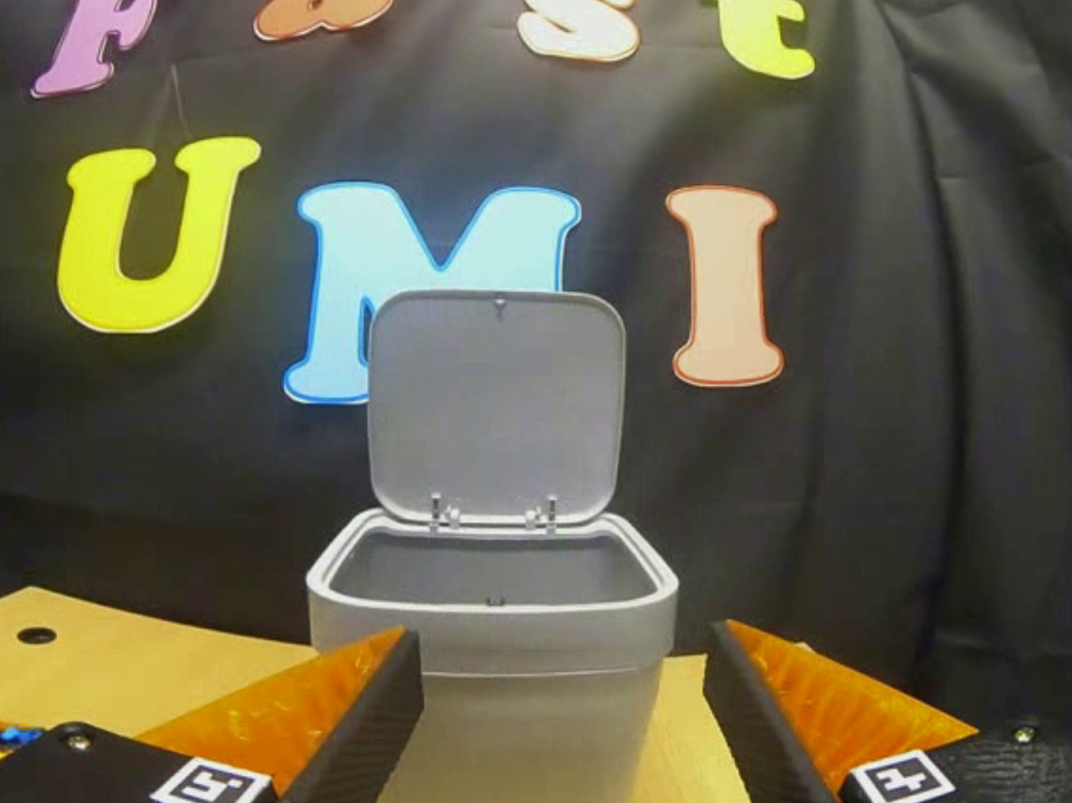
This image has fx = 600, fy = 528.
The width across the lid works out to 19.2cm.
